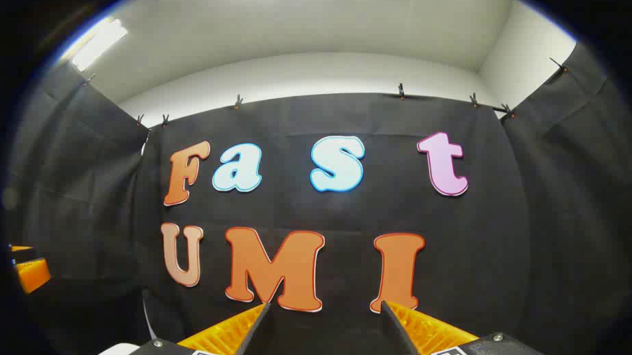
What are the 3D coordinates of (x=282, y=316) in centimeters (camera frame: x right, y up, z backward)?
(-11.7, -51.6, -58.1)

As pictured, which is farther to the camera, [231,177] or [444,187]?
[231,177]

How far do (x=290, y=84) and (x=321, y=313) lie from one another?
5.261 ft

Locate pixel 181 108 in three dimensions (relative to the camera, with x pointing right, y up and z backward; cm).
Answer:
(-113.7, 71.4, -153.9)

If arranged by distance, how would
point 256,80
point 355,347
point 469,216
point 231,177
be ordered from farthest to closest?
point 256,80
point 231,177
point 469,216
point 355,347

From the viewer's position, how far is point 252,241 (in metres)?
0.70

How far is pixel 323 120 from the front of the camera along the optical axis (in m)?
0.87

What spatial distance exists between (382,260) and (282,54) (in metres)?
2.01

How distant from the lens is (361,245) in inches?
25.17

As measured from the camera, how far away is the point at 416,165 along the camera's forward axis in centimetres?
72.2

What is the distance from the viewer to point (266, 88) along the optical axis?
152.0 centimetres

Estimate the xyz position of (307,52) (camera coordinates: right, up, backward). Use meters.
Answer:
(-0.090, 1.314, -1.706)

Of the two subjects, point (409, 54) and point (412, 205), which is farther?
point (409, 54)

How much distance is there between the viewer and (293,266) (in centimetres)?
64.3

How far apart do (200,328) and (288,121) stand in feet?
3.53

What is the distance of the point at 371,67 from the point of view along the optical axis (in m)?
1.54

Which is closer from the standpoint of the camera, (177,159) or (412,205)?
(412,205)

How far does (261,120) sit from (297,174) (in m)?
0.36

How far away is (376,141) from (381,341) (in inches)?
31.69

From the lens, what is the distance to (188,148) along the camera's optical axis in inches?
36.02

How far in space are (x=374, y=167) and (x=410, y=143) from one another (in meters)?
0.19

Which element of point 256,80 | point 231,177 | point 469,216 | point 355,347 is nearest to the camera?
point 355,347

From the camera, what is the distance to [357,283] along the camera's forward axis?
23.25 inches
